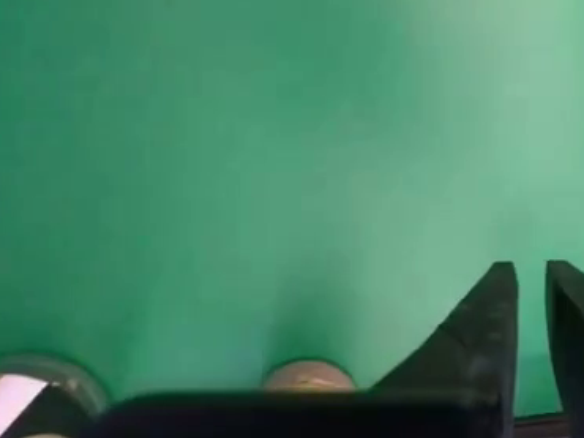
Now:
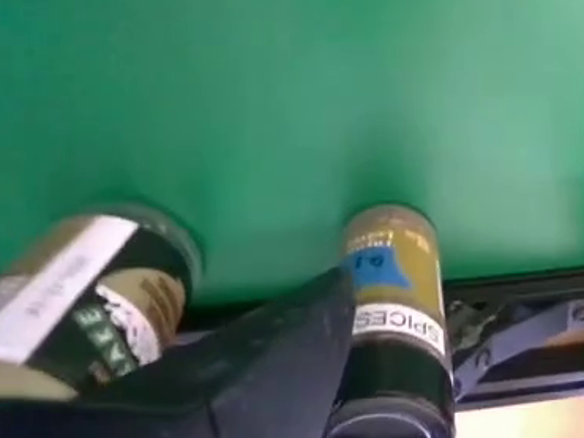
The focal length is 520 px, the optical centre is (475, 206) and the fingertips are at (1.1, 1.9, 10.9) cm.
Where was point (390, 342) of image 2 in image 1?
out of view
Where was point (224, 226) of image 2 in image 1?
[140, 379]
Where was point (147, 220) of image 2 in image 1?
[57, 377]
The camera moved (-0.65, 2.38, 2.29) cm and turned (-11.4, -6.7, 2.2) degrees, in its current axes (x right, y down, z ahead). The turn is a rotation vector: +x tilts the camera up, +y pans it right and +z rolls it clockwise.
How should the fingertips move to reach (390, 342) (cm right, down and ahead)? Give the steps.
In image 1: out of view, so can't triangulate
Depth ≈ 15.0 cm
Right of the camera = (x - centre x) × depth / focal length = (390 - 475) × 15.0 / 520 = -2.5 cm
Down from the camera = (y - centre y) × depth / focal length = (342 - 206) × 15.0 / 520 = 3.9 cm
From the fingertips = (right, down, depth) - fingertips = (-2.5, 3.9, 15.0) - (1.1, 1.9, 10.9) = (-3.6, 2.0, 4.1) cm
Between the fingers? no
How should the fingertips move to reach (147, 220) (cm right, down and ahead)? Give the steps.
In image 1: (57, 377)
Lens distortion: small
With the camera's turn undone = (57, 377) rotated by (11.4, 6.7, -2.2) degrees = (168, 272)
Disparity in y = 272 - 220 = 52 px
Pixels from centre = 272 - 206 = 66 px
Depth = (focal length × move down - pixels from centre × move ahead) / disparity = (520 × 2.38 - 66 × 2.29) / 52 = (1237.6 - 151.14) / 52 = 1086.46 / 52 = 20.9 cm
Right of the camera ≈ -13.3 cm
Down from the camera ≈ 0.6 cm
From the fingertips = (right, down, depth) - fingertips = (-13.3, 0.6, 20.9) - (1.1, 1.9, 10.9) = (-14.4, -1.3, 10.0) cm
Between the fingers? no
